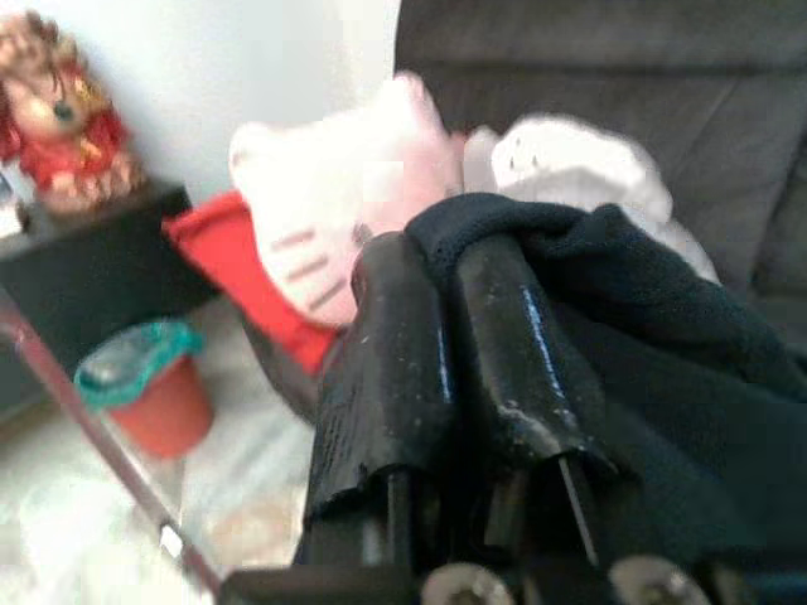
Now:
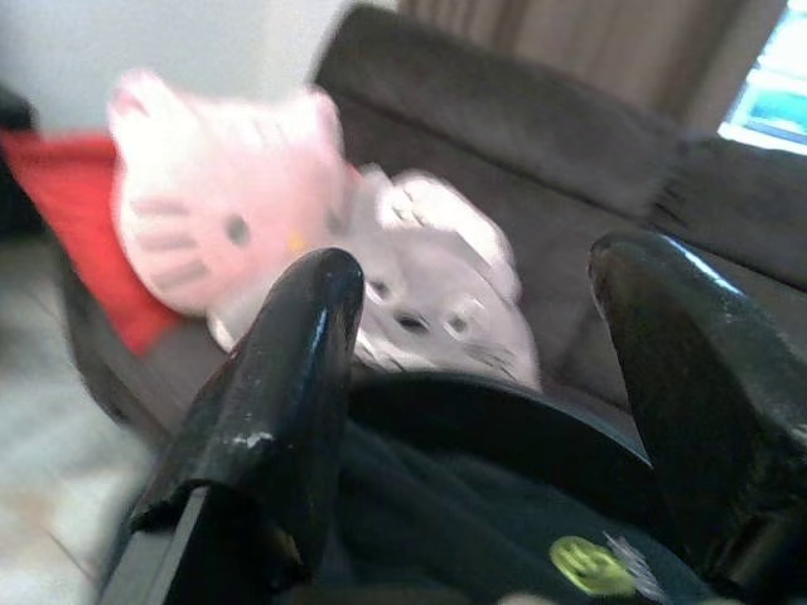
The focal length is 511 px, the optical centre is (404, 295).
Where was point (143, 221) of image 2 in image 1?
[281, 255]
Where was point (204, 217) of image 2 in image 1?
[330, 234]
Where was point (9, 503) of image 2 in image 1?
[261, 516]
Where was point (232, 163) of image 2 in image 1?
[340, 175]
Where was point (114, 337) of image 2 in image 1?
[293, 362]
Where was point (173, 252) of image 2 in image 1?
[314, 275]
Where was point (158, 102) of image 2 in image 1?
[262, 145]
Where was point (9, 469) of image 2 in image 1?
[253, 489]
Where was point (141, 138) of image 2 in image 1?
[258, 182]
